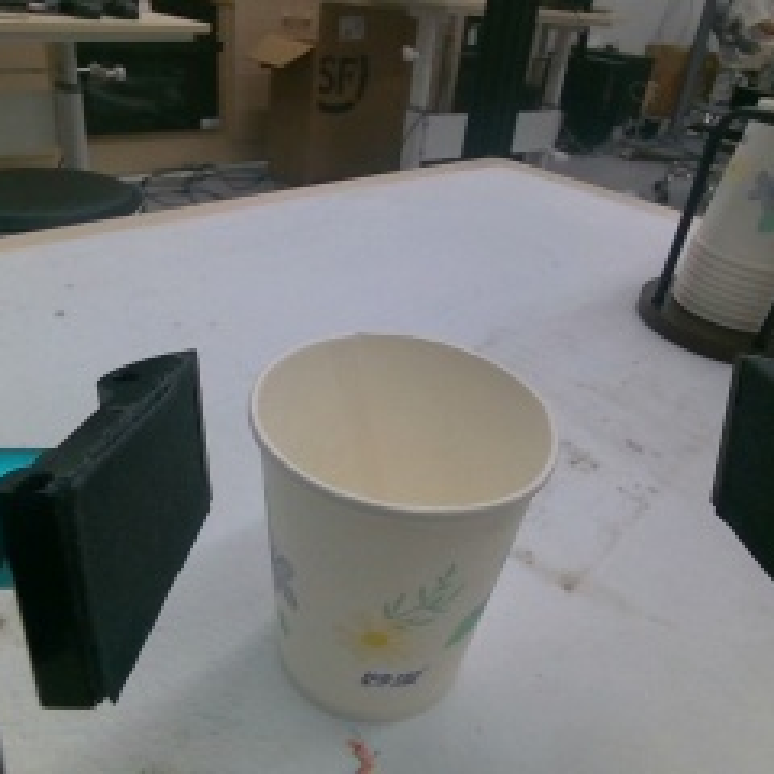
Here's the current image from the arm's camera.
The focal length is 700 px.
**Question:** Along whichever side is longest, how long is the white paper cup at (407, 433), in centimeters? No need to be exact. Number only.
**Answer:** 10

